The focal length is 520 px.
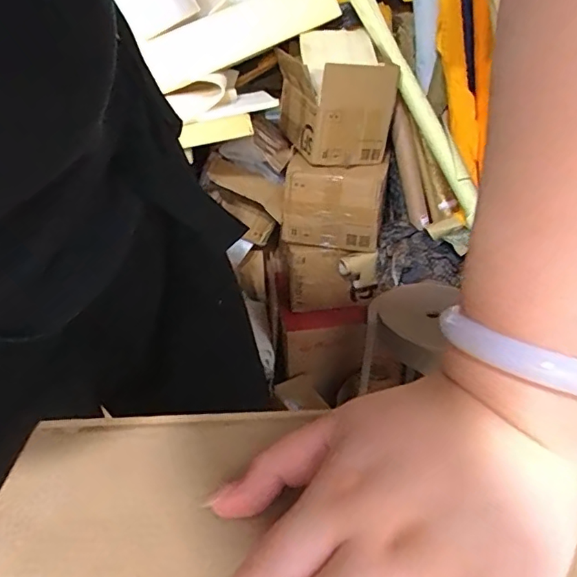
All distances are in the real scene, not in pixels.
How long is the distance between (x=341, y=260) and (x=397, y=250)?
152mm

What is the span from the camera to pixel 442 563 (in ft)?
0.56

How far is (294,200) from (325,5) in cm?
55.0

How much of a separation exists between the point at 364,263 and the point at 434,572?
4.041 feet

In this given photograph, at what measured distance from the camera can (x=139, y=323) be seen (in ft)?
1.56

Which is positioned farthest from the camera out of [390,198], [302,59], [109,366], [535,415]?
[390,198]

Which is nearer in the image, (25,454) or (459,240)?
(25,454)

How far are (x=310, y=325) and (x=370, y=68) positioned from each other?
71.7 cm

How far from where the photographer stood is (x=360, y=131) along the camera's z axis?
4.263 feet

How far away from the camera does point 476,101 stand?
4.892 feet

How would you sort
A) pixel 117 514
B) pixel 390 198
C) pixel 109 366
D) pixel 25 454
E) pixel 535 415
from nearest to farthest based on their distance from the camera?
1. pixel 535 415
2. pixel 117 514
3. pixel 25 454
4. pixel 109 366
5. pixel 390 198

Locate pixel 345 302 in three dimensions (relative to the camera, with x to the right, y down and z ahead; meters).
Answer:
(0.163, 0.035, 1.486)

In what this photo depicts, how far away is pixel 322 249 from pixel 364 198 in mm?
188

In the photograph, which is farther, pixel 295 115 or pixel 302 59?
pixel 295 115

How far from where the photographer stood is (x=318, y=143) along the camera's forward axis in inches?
50.22

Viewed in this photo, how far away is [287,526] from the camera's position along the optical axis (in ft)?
0.60

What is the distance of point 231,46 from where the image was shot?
1.56 m

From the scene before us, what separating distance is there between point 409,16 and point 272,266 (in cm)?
88.8

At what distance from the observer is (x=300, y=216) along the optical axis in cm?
134.6

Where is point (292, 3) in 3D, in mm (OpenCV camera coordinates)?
(12, -813, 1413)

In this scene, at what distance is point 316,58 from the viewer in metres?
1.17

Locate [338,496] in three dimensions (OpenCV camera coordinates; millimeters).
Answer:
(17, 71, 187)

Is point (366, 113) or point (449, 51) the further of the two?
point (449, 51)
